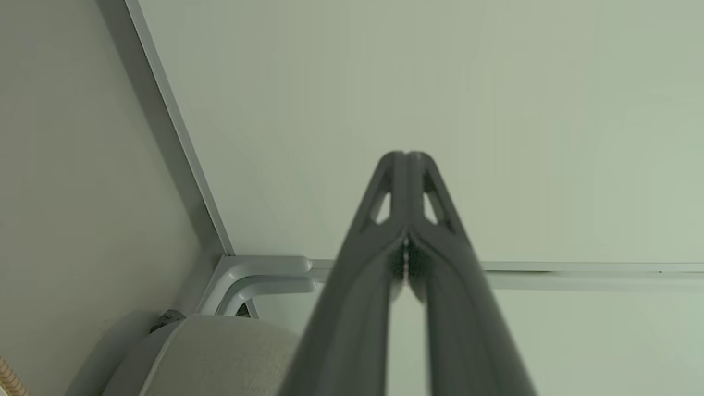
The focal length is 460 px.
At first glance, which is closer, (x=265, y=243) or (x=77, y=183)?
(x=77, y=183)

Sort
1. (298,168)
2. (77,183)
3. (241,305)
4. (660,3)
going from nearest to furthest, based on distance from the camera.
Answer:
(660,3)
(77,183)
(298,168)
(241,305)

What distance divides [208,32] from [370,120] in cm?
26.8

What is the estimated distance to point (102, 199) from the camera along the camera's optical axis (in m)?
0.650

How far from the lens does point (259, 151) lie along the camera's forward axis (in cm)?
76.7

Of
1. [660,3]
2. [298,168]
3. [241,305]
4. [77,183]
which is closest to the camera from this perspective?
[660,3]

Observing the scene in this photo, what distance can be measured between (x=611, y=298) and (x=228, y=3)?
0.754 metres

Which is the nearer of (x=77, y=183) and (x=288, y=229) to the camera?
(x=77, y=183)

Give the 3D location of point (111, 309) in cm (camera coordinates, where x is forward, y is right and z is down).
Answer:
(70.0, -34.2, 15.8)

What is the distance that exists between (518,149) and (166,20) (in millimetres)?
543

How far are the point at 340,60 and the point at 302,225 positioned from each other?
336 mm

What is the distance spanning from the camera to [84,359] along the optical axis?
0.656m

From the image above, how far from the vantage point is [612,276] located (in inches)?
28.47

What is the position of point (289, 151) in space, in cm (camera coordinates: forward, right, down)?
(75.8, -10.1, -7.8)

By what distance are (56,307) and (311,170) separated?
38.6 cm

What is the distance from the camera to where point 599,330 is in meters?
0.796

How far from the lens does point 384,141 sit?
27.59 inches

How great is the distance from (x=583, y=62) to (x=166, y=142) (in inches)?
25.67

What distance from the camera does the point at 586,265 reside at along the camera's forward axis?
2.410 feet

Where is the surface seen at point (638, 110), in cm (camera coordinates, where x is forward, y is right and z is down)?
(54.8, 37.1, -11.1)

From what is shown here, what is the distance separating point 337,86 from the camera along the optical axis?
2.196 feet

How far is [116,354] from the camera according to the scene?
72.2cm
